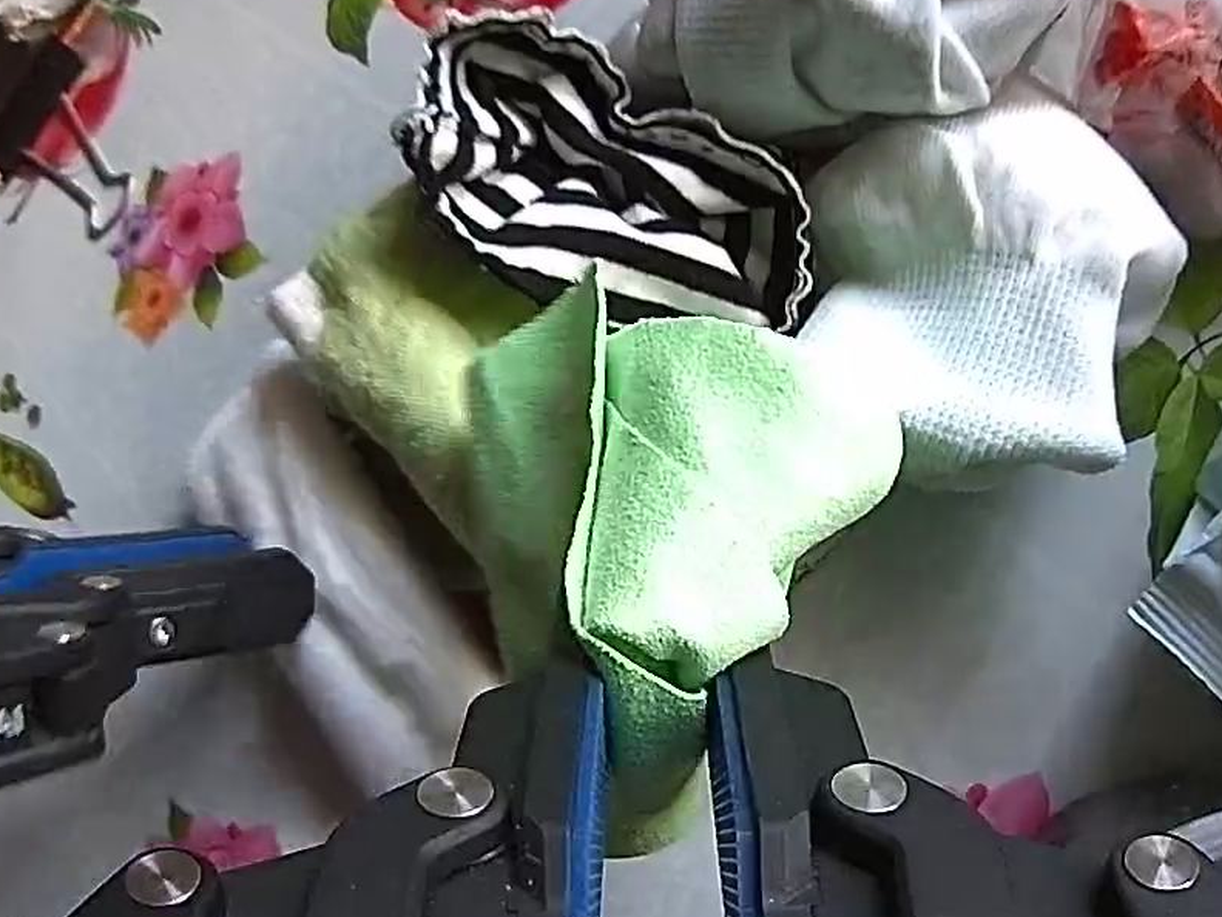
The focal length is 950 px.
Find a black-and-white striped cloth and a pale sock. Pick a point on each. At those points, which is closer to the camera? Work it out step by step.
Black-and-white striped cloth: pixel (617, 207), depth ≈ 17.7 cm
Pale sock: pixel (1003, 269), depth ≈ 15.1 cm
Compare the depths: 15.1 < 17.7
Closer: pale sock
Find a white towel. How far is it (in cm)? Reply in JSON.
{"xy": [278, 485], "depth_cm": 18.8}
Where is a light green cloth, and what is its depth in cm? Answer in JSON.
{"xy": [710, 485], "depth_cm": 11.9}
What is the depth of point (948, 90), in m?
0.159
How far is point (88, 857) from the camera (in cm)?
20.2
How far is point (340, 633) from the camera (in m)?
0.183
